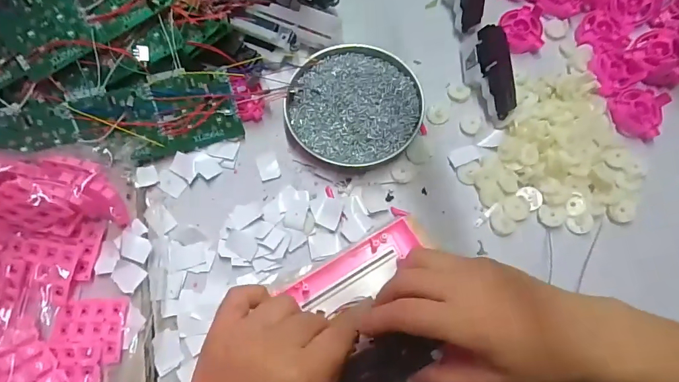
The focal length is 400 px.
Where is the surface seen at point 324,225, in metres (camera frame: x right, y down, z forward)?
(-0.014, 0.033, 0.377)

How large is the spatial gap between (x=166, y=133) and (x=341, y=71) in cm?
18.5

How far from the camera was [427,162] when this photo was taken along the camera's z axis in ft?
1.313

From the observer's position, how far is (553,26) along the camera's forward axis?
45.2 centimetres

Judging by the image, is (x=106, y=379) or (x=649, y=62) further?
(x=649, y=62)

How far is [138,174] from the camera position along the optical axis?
0.386m

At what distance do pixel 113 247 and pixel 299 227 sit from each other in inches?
6.54

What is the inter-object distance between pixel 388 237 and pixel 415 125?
11.8 centimetres

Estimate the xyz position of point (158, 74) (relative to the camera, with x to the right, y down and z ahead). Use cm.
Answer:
(-16.9, -10.9, 37.4)

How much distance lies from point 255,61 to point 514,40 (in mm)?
279

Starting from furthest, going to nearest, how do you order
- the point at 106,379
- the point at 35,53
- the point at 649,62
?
the point at 649,62 → the point at 35,53 → the point at 106,379

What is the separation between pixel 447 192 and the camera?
39.2 centimetres

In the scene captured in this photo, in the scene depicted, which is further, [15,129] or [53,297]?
[15,129]

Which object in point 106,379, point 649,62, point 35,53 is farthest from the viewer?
point 649,62

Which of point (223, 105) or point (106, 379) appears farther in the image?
point (223, 105)

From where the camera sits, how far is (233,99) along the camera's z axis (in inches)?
15.50

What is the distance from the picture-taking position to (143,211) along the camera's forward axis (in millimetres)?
381

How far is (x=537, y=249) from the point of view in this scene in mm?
370

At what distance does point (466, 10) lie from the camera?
44.0 cm

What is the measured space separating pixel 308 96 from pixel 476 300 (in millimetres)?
256

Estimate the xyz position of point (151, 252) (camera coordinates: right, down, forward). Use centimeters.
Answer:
(-17.4, 5.6, 36.9)

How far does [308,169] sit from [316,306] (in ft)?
0.453

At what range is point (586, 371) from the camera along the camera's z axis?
0.235m
